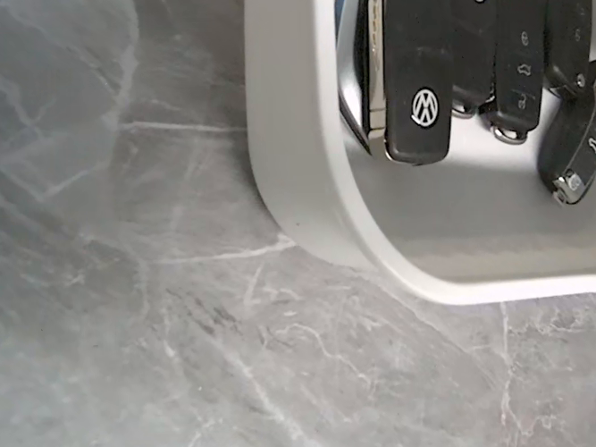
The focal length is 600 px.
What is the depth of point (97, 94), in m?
0.170
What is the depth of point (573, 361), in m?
0.305
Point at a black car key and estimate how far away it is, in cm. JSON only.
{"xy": [581, 132], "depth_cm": 28.7}
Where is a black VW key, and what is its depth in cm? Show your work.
Position in the image: (407, 88)
Edges: (368, 57), (450, 59)
Size in pixels = √((450 - 368)² + (59 - 57)²) = 82 px
Actual size ≈ 3.1 cm
Distance = focal length × actual size / size in pixels = 600 × 3.1 / 82 = 22.7 cm
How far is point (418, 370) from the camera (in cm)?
23.9
